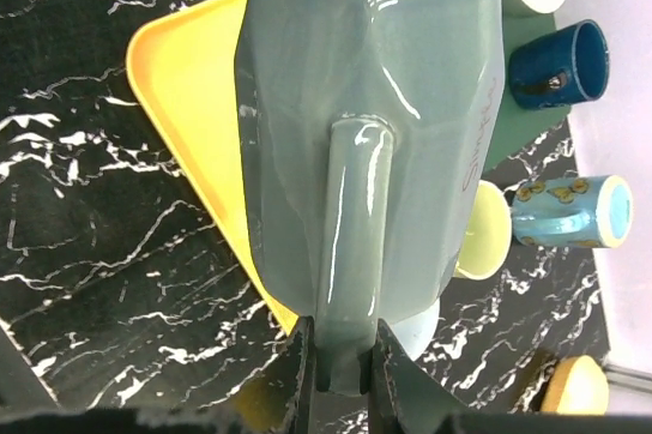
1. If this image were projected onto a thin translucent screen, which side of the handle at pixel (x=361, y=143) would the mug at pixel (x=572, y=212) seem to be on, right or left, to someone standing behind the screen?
left
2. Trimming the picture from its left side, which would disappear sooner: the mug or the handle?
the handle
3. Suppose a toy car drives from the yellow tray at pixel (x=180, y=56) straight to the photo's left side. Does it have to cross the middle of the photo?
no
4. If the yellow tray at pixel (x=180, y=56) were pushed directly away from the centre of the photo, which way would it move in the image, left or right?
left
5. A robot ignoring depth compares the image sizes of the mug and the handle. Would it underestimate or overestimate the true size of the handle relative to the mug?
overestimate
